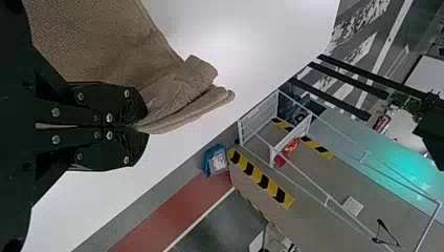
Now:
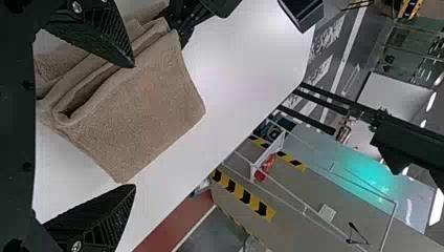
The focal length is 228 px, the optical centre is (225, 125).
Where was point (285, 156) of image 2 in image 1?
[310, 142]
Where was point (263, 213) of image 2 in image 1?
[281, 200]
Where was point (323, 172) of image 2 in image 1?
[352, 162]
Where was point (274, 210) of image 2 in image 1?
[293, 198]
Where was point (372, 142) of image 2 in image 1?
[415, 131]
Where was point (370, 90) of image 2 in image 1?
[420, 74]
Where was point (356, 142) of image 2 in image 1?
[396, 133]
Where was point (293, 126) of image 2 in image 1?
[323, 110]
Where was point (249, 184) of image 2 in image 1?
[268, 168]
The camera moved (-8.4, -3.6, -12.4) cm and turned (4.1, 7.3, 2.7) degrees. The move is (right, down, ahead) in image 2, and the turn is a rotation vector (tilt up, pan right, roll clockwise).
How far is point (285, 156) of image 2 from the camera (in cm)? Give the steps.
Match in image 1: (310, 142)
Lens distortion: small
With the camera's turn undone = (310, 142) rotated by (-4.1, -7.3, -2.7) degrees = (280, 154)
Disparity in x = 280 - 285 = -5 px, too small to triangulate
Depth by eye ≈ 250.0 cm
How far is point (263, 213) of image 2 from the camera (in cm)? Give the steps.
Match in image 1: (281, 200)
Lens distortion: small
With the camera's turn undone = (281, 200) rotated by (-4.1, -7.3, -2.7) degrees = (256, 214)
Disparity in x = 256 - 263 = -7 px, too small to triangulate
Depth by eye ≈ 210.1 cm
